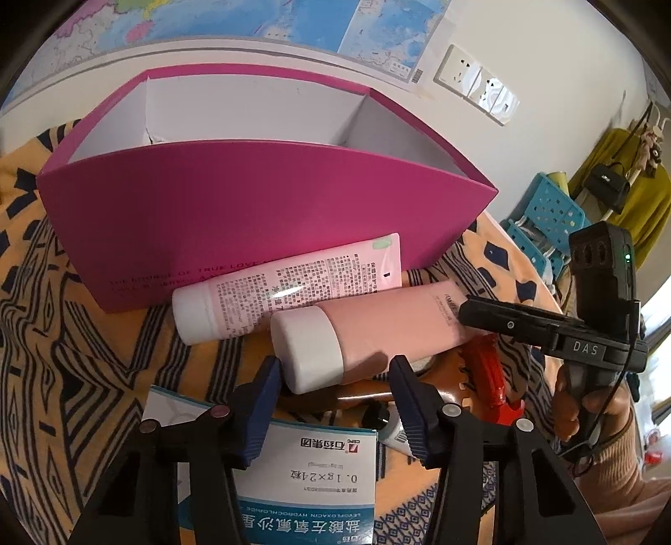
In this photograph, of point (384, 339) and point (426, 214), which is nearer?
point (384, 339)

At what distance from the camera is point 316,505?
88mm

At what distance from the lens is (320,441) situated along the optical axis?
0.109m

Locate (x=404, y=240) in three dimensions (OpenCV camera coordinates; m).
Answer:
(0.050, -0.040, 0.185)

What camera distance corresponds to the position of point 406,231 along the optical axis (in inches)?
6.90

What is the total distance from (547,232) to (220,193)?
0.928 meters

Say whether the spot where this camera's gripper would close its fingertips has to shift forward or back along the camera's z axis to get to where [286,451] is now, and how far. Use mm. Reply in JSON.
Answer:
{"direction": "back", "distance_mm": 29}

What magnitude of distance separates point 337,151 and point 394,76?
13.92 inches

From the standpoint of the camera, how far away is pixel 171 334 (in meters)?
0.131

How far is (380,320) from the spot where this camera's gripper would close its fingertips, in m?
0.032

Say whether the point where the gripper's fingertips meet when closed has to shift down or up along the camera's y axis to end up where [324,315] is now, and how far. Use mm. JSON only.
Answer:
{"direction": "up", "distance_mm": 25}

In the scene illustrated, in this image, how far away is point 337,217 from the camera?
0.136m

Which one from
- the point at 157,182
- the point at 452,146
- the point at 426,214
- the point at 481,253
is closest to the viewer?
the point at 157,182

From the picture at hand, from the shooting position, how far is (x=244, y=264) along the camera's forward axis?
14.0 cm

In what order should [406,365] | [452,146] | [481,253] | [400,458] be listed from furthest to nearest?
[481,253] > [452,146] > [400,458] > [406,365]

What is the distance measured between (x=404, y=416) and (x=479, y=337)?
0.399 ft

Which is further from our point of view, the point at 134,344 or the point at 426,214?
the point at 426,214

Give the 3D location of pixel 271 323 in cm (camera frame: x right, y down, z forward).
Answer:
(-3.3, 1.5, 12.8)

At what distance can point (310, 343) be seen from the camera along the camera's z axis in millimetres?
113

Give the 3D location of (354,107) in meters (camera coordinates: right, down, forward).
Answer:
(0.025, -0.260, 0.289)

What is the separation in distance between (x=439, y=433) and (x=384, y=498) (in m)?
0.086

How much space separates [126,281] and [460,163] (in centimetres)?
27.3

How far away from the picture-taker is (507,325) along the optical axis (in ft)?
0.476

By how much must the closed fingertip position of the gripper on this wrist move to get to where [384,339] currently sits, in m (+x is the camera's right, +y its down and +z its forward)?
(0.025, -0.012, 0.001)

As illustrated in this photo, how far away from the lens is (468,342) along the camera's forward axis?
17.6cm

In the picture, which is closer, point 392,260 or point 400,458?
point 400,458

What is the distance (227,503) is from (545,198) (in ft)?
3.196
